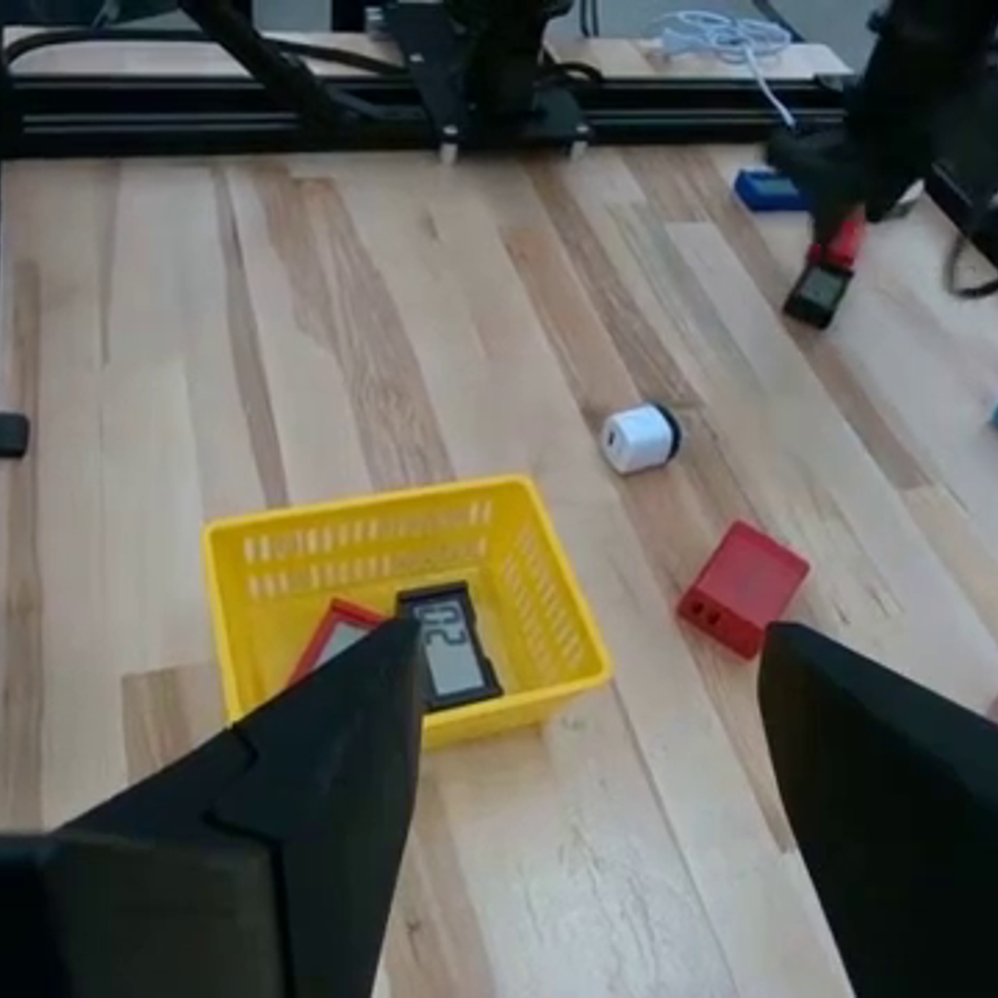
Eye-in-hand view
**Question:** Is 25 centimetres more than the distance from the fingertips to the red block near [736, 600]?
**Answer:** No.

**Question:** Is 14 centimetres more than the distance from the fingertips to the yellow basket near [359, 550]?
**Answer:** No.

